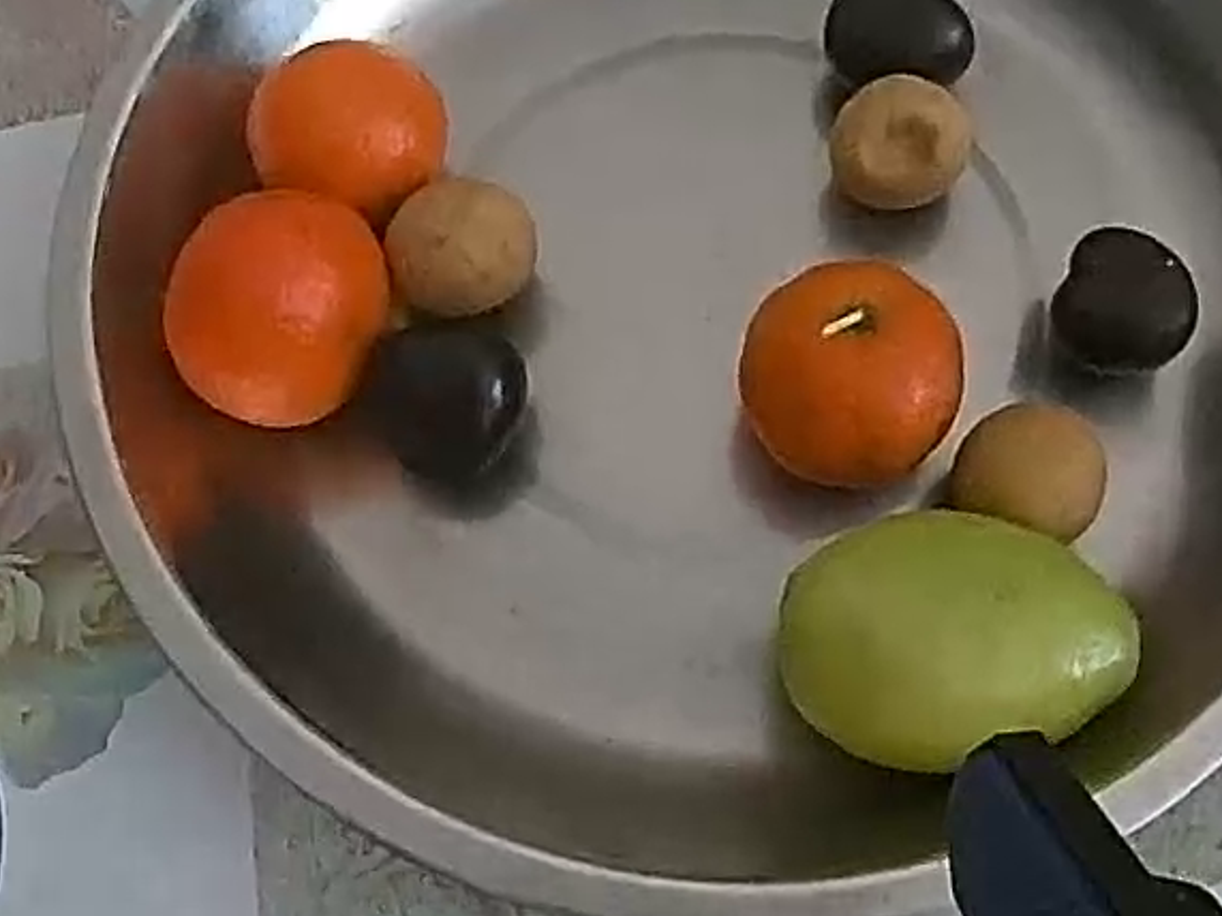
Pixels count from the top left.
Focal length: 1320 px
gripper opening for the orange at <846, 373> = 1.4 inches.
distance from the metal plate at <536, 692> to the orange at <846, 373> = 2.8 inches.
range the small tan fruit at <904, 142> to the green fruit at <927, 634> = 3.7 inches.
